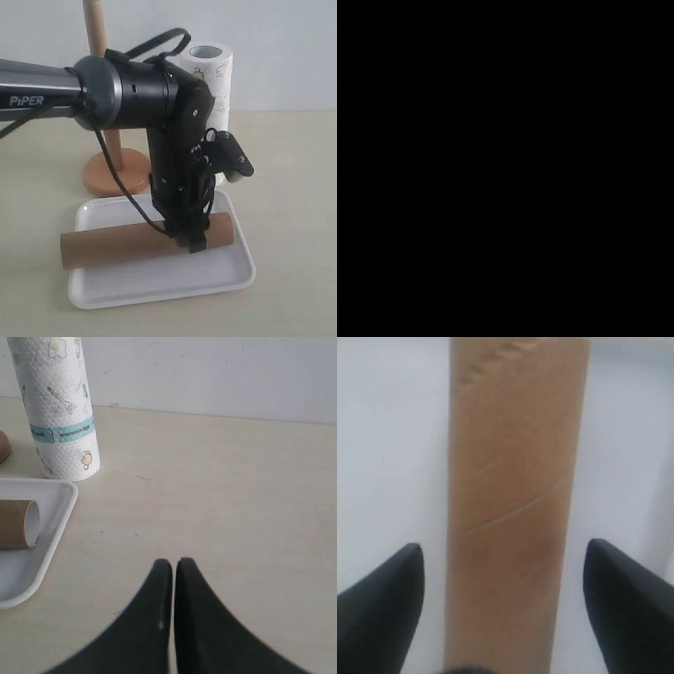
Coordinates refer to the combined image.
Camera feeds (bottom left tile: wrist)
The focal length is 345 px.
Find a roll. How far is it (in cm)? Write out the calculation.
Position in the image: (59, 406)
Endpoints: (26, 413), (89, 397)
Size in the image = sqrt((89 - 26)**2 + (413 - 397)**2) = 65 px
True size ~ 7.7 cm
Depth = focal length * true size / size in the image = 345 * 7.7 / 65 = 40.9 cm
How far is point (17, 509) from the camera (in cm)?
34.4
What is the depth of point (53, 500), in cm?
43.1
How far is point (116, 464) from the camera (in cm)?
50.9
